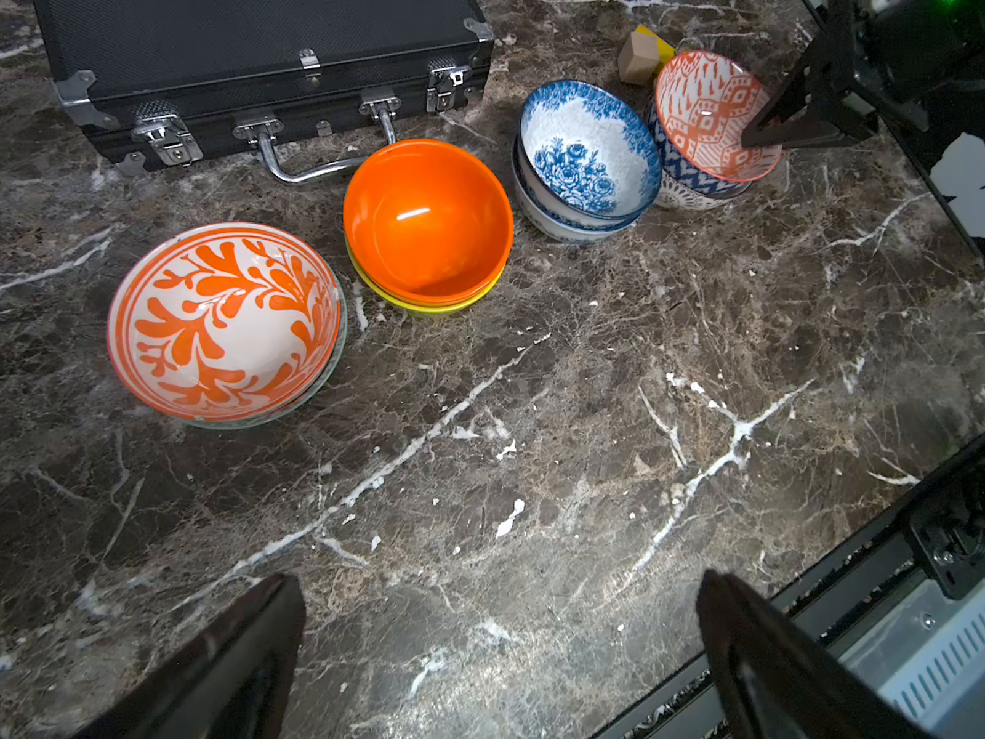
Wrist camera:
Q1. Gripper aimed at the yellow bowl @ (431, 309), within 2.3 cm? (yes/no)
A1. No.

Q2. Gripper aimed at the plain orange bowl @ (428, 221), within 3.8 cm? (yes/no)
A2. No.

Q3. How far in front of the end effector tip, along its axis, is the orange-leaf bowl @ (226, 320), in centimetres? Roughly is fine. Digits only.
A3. 19

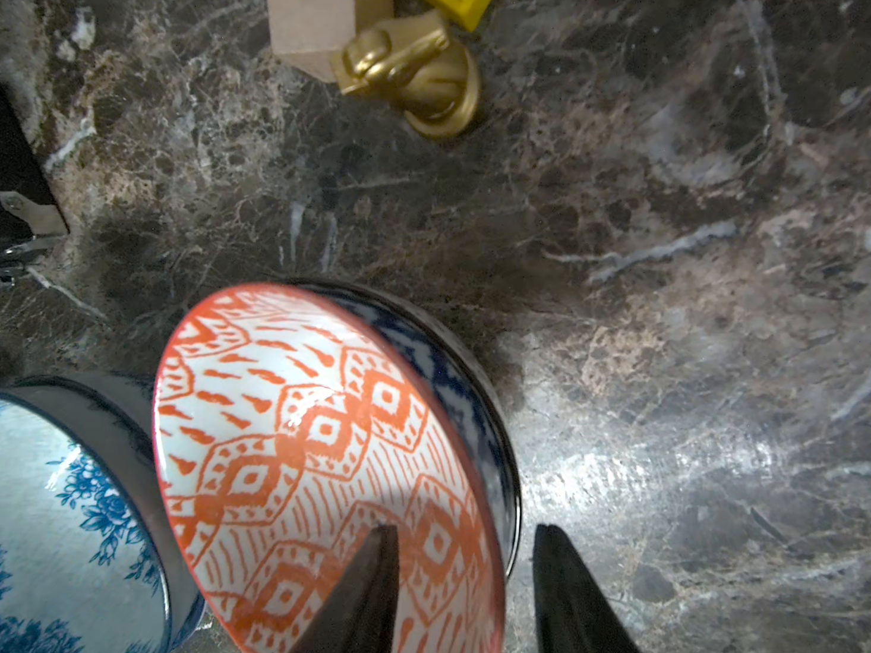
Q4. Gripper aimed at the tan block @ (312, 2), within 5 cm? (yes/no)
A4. No.

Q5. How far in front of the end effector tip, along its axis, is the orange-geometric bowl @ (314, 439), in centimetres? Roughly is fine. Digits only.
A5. 4

